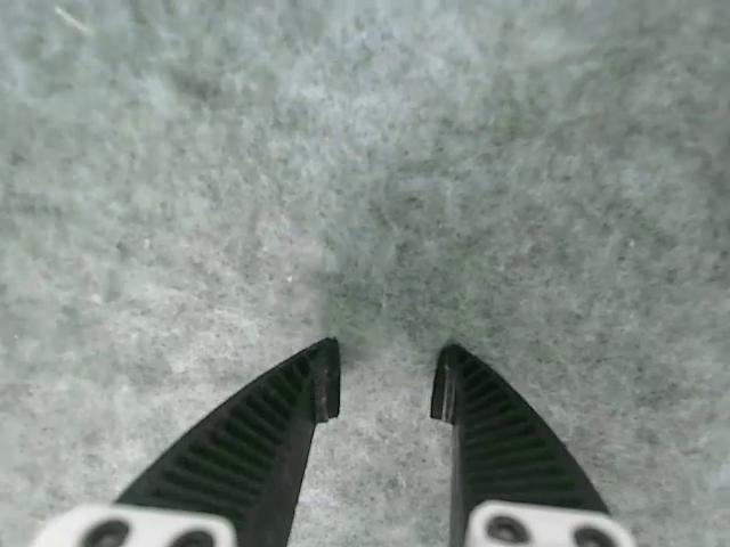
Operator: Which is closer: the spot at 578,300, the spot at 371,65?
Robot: spot at 371,65
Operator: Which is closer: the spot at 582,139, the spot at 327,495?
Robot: spot at 582,139
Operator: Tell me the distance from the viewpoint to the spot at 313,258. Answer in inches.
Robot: 5.8
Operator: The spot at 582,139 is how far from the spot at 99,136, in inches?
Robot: 5.0
